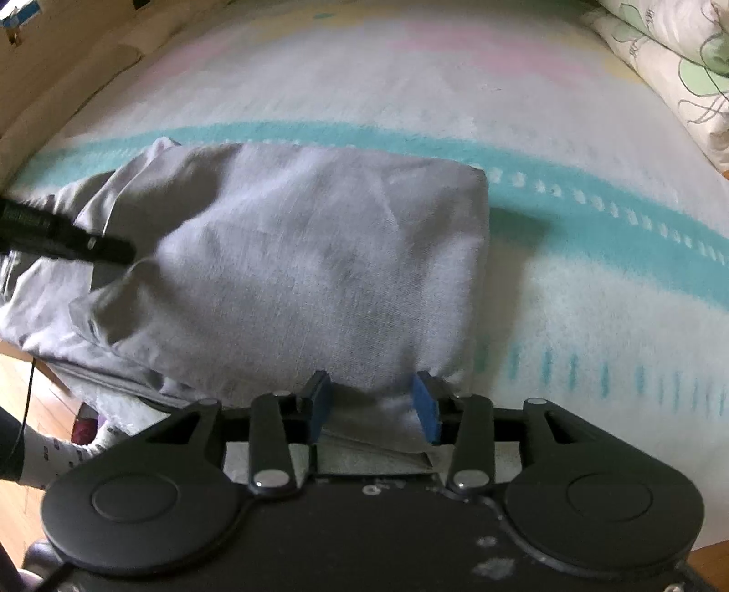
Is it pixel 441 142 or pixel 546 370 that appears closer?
pixel 546 370

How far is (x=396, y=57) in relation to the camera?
1.409ft

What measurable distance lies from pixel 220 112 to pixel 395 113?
0.257m

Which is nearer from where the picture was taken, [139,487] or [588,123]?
[139,487]

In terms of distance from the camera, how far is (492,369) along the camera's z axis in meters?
0.216

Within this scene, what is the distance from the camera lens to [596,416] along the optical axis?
194 mm

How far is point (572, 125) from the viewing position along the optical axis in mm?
340

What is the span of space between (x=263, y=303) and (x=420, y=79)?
1.307 feet

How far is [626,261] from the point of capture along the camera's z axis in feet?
0.812

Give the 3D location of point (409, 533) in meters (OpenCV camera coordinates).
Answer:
(0.006, 0.036, 0.046)

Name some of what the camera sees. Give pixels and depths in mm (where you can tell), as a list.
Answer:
- bed (570, 282): 241 mm
- wooden floor (50, 406)

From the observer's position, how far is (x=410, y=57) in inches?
16.80

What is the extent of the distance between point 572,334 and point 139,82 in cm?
96.8

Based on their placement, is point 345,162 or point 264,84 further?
point 264,84

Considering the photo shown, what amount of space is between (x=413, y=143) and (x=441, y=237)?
187mm

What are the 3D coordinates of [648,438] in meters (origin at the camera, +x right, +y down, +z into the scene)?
(0.210, 0.097, 0.181)

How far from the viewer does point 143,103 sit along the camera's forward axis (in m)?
0.474

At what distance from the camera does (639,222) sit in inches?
10.59
